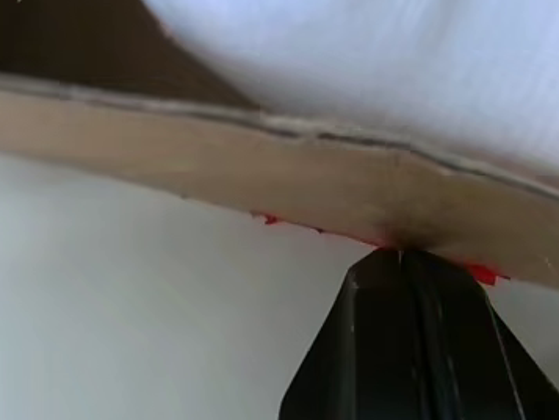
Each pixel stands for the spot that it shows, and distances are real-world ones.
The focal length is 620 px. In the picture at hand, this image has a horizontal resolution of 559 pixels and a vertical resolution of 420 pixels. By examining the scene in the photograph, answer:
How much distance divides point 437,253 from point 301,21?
0.042 meters

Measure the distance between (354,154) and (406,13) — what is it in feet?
0.064

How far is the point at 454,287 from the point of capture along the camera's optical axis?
0.243 ft

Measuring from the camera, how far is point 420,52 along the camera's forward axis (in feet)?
0.220

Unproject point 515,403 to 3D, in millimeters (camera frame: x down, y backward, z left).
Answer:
(20, -59, -24)

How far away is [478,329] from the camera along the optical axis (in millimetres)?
67

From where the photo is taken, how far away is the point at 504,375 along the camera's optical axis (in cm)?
6.2

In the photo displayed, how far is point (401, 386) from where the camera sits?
6.1cm

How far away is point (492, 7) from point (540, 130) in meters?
0.015

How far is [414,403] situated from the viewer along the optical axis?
2.37 inches

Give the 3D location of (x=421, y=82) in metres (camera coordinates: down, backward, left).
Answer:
(-0.014, -0.068, -0.016)

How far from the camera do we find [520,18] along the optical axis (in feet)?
0.208

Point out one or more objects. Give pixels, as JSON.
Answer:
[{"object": "red tape", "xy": [476, 268]}]

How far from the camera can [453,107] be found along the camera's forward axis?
0.068 meters
